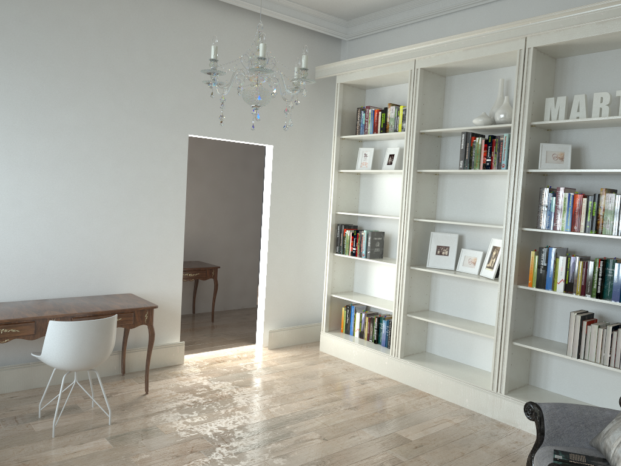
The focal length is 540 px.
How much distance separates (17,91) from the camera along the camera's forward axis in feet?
12.5

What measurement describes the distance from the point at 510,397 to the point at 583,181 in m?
1.60

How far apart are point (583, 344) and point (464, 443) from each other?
1.00 meters

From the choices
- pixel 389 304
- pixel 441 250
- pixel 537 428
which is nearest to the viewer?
pixel 537 428

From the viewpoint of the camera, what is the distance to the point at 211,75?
269 cm

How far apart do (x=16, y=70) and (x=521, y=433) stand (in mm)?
4316

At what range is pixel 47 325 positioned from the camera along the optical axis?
349 cm

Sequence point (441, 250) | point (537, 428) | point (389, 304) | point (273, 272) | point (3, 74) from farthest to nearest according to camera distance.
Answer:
1. point (273, 272)
2. point (389, 304)
3. point (441, 250)
4. point (3, 74)
5. point (537, 428)

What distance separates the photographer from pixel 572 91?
3843mm

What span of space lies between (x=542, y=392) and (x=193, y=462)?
252 centimetres

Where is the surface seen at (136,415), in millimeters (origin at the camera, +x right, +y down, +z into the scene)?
(-1162, 1219, 3598)

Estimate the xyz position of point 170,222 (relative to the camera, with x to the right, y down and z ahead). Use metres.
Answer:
(-1.20, -0.09, 4.63)

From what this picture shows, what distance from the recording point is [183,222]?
4706 millimetres

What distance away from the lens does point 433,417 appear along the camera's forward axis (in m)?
3.85

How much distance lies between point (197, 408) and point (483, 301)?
239cm

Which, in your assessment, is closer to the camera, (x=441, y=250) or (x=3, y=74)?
(x=3, y=74)

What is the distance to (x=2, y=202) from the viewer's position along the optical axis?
12.5 feet

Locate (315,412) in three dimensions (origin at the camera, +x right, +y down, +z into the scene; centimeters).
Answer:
(4, 127, 382)

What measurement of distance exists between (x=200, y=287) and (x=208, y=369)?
86.4 inches

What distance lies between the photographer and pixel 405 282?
453 centimetres

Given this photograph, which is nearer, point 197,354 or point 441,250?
point 441,250

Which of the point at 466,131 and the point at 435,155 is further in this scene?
the point at 435,155

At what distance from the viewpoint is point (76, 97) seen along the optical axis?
4054mm
